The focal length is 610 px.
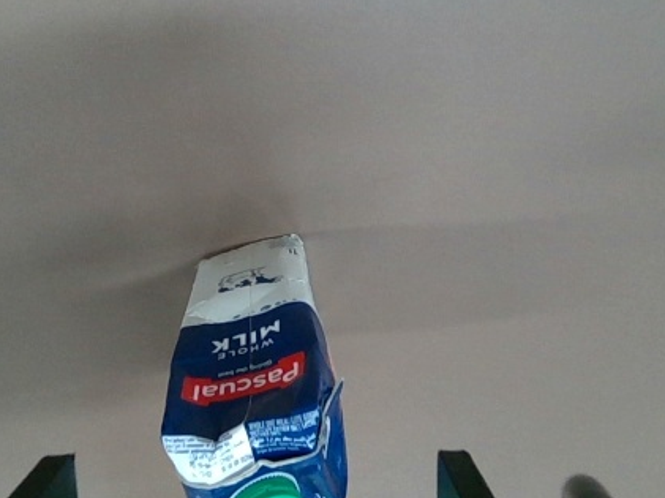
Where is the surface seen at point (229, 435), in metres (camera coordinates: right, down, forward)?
(-0.041, 0.073, 0.239)

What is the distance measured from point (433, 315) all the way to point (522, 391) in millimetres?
107

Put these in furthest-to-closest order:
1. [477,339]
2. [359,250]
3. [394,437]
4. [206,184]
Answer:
1. [394,437]
2. [477,339]
3. [359,250]
4. [206,184]

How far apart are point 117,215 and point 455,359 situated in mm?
273

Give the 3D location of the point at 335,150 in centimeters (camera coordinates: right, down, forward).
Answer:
(0.2, -6.4, 39.9)

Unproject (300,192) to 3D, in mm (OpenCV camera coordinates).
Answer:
(-21, -38, 409)

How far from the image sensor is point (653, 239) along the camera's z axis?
45.2cm

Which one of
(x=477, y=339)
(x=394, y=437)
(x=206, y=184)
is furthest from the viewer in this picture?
(x=394, y=437)

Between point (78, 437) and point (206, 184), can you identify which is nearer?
point (206, 184)

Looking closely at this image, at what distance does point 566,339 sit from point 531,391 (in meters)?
0.052

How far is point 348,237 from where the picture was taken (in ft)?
1.401

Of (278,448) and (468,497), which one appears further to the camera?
(278,448)

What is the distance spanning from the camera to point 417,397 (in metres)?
0.492

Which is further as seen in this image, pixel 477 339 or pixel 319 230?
pixel 477 339

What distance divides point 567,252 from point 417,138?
0.144 m

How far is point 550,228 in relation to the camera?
1.441 ft

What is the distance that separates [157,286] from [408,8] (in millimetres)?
248

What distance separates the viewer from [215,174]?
15.64 inches

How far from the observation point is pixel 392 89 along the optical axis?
1.266 ft

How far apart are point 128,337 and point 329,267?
15.6 cm

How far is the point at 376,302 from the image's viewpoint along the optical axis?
45.1 centimetres

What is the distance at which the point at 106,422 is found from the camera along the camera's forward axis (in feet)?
1.551

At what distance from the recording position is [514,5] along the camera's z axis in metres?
0.372
